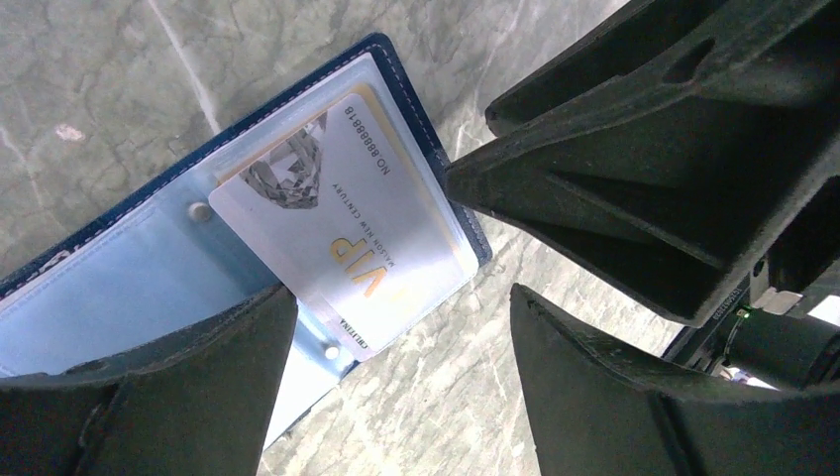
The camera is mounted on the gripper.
<question>Give the distance from the end effector fingertips to the card holder at (x=156, y=267). In metres, please.</question>
<answer>0.078 metres.</answer>
<question>left or right for the pale credit card at (x=331, y=203)</question>
<answer>Left.</answer>
<question>Ignoring left-right and up-down, how far ahead of the fingers along the gripper's pointing direction is the pale credit card at (x=331, y=203)? In metres, please.</question>
<answer>0.015 metres.</answer>
